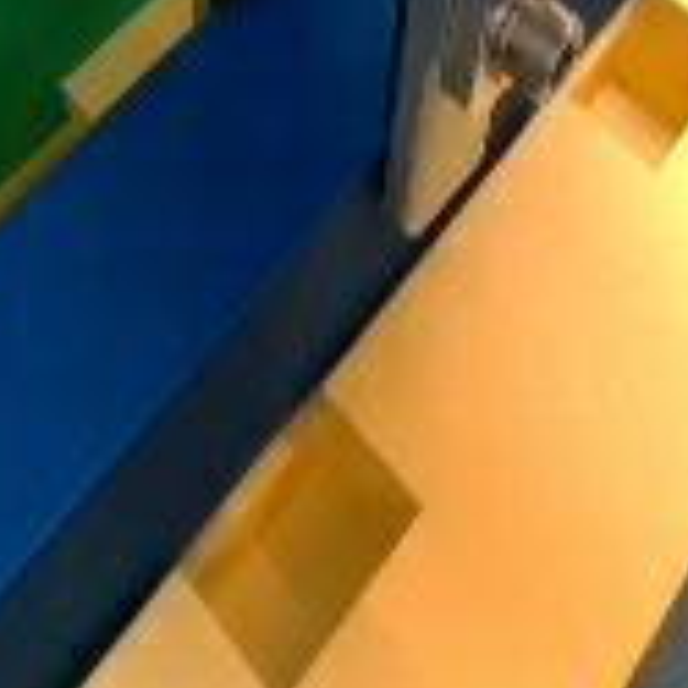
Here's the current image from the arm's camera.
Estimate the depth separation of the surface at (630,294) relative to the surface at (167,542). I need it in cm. I'd say 3cm.
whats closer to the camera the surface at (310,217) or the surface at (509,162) Going with the surface at (310,217).
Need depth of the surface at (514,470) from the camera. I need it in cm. The surface at (514,470) sits about 15cm away.
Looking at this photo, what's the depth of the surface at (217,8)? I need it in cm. About 14cm.
